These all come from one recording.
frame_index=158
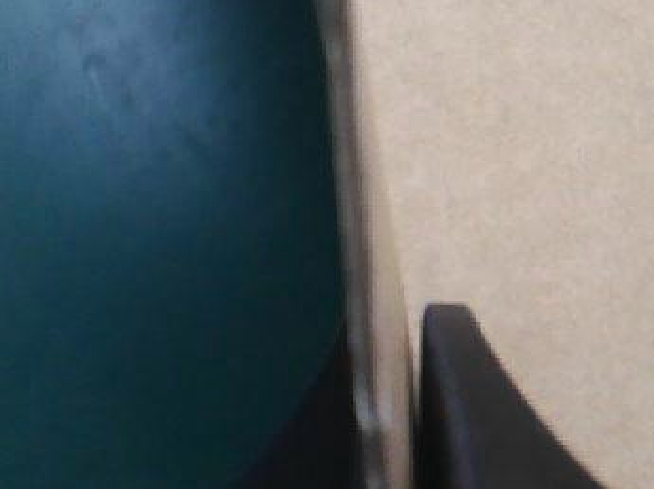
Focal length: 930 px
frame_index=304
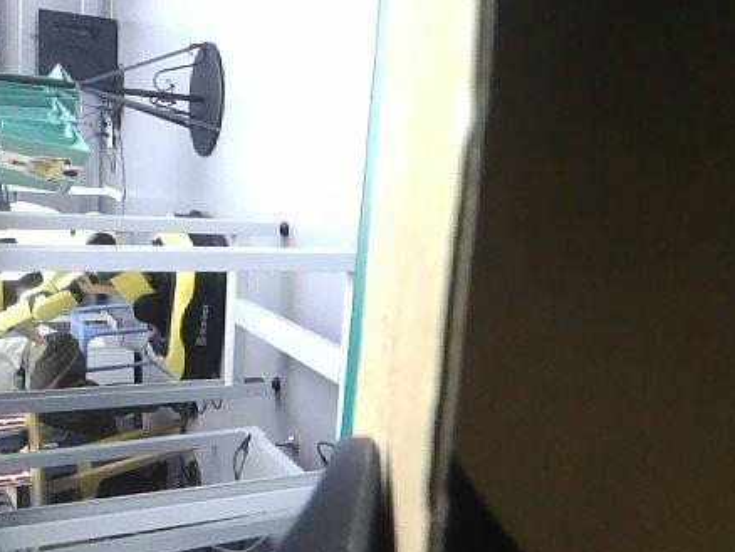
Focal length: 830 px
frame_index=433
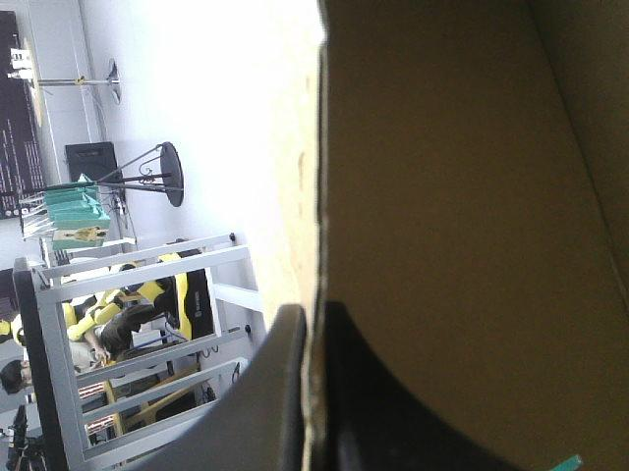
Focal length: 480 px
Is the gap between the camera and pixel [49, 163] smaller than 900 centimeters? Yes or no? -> Yes
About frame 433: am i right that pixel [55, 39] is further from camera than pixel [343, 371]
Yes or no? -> Yes
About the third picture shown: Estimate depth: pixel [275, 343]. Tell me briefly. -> 9.5 centimeters.
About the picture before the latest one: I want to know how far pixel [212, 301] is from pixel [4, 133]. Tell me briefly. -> About 128.2 centimeters apart.
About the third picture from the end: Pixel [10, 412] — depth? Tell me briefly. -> Approximately 21.5 centimeters.
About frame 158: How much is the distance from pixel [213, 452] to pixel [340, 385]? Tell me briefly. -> The distance is about 13.3 centimeters.
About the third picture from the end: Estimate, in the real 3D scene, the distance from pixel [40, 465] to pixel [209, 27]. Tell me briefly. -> Roughly 10.3 centimeters in a straight line.
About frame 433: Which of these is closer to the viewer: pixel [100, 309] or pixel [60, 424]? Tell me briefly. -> I'd say pixel [60, 424].
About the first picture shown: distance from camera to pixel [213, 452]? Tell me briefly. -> Roughly 22.3 centimeters from the viewpoint.
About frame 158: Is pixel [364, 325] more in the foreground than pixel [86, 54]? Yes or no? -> Yes
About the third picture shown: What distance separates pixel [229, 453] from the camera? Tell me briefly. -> Roughly 6.1 centimeters from the viewpoint.
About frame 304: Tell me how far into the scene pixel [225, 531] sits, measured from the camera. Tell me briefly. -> I'd say 217.2 centimeters.
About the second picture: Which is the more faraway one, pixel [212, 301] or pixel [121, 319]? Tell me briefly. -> That would be pixel [121, 319].
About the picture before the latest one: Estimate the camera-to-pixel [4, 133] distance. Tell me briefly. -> Somewhere near 382.0 centimeters.
